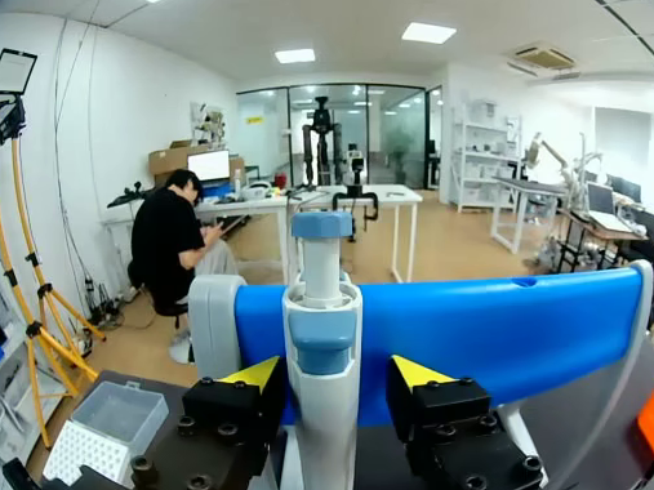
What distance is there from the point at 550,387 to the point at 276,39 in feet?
13.797

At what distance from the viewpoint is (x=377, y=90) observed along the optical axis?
4882 mm

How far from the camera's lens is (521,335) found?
3.99 inches

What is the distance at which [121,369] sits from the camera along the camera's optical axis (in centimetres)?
121.1

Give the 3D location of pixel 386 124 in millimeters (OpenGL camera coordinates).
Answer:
(1184, 2461, -5106)

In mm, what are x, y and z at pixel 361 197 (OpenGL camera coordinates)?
(196, 267, -1532)

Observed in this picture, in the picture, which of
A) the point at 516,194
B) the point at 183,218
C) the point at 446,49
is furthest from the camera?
the point at 516,194

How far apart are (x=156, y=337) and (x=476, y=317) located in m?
1.989

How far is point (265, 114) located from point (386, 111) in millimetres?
2465

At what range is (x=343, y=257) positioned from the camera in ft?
8.505

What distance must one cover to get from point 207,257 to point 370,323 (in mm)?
1492

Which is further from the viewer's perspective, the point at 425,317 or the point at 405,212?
the point at 405,212

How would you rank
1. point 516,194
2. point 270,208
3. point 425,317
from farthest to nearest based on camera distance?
point 516,194 → point 270,208 → point 425,317

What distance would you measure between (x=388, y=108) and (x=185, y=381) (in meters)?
5.535

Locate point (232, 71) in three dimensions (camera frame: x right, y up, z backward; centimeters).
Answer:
(-176.2, 323.8, -414.1)

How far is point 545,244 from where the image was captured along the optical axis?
2.283 meters

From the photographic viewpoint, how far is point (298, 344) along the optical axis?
68 mm

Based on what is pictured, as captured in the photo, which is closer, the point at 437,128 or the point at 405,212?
the point at 405,212

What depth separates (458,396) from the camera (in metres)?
0.066

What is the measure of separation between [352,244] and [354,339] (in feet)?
9.229

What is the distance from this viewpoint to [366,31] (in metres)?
2.803

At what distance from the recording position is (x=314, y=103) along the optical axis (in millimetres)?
5032

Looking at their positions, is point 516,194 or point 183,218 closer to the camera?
point 183,218
